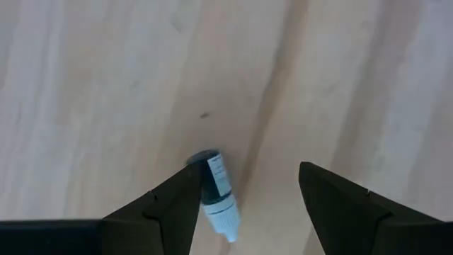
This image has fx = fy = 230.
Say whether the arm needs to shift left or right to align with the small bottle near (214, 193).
left
